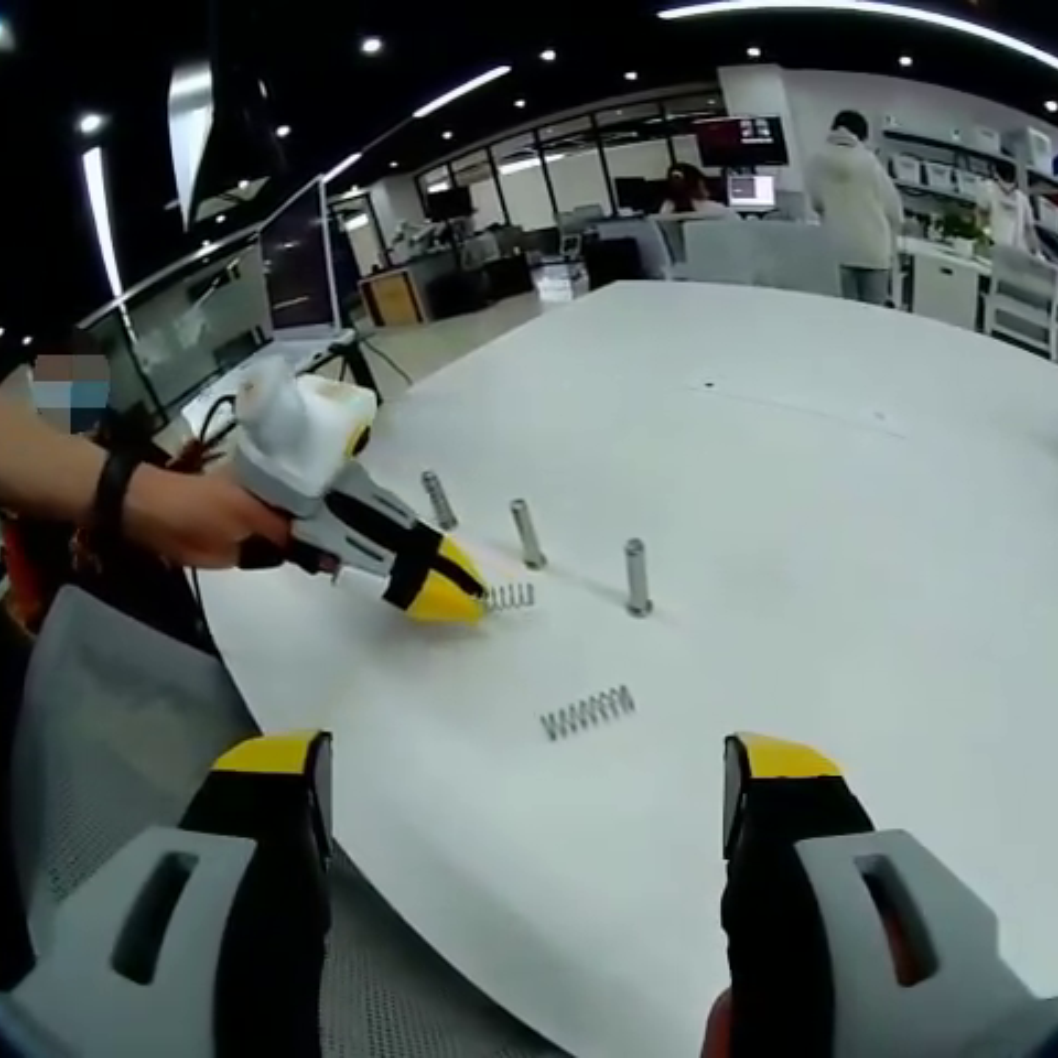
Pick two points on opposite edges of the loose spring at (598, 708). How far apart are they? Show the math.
Real size: about 5.3 cm
Endpoints: (544, 729), (631, 696)
Apparent size = sqrt((631 - 544)^2 + (729 - 696)^2) = 93 px
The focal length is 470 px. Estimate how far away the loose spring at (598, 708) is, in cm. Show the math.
Distance from the camera = focal length * real size / apparent size = 470 * 5.3 / 93 = 26.8 cm
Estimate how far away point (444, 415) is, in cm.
63.0
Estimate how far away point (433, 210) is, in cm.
396.1
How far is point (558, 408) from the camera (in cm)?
55.5
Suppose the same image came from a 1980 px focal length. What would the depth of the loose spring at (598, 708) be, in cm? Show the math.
Distance from the camera = focal length * real size / apparent size = 1980 * 5.3 / 93 = 112.8 cm
